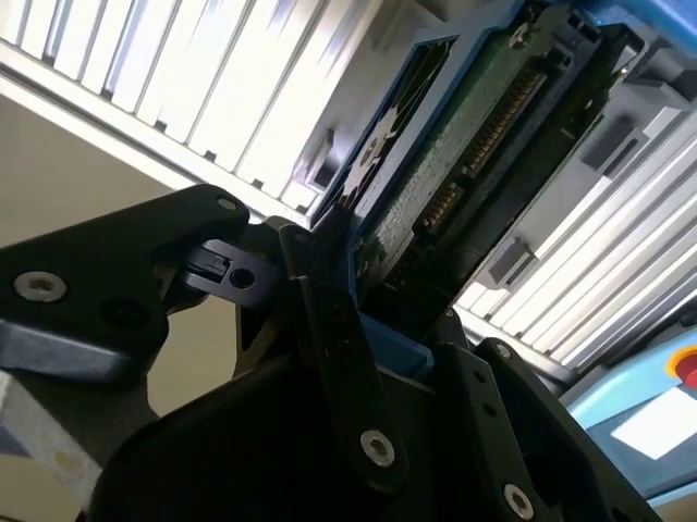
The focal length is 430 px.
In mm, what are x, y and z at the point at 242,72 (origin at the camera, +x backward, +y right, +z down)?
(-302, -73, -132)

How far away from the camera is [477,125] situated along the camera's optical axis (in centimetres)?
10.8

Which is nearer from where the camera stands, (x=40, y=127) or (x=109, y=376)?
(x=109, y=376)

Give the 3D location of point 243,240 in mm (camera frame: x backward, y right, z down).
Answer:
(-115, -27, -5)

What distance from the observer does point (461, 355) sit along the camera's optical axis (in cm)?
10.4

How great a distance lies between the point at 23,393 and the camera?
0.06 m

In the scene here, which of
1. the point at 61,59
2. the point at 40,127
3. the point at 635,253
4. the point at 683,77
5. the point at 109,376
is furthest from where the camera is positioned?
the point at 635,253

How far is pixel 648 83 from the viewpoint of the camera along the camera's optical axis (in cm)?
27.6

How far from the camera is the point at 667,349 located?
1.200ft

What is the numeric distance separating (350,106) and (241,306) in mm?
230

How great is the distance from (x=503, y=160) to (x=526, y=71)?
21 millimetres

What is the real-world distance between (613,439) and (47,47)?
586mm

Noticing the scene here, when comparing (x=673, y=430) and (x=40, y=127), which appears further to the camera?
(x=673, y=430)

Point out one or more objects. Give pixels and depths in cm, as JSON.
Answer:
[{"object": "disk", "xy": [468, 163], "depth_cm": 10.9}]

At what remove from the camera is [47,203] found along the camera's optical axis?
358 mm

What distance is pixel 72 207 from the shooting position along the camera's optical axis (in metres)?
0.36

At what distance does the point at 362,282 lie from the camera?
125mm

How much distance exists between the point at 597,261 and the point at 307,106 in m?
0.28
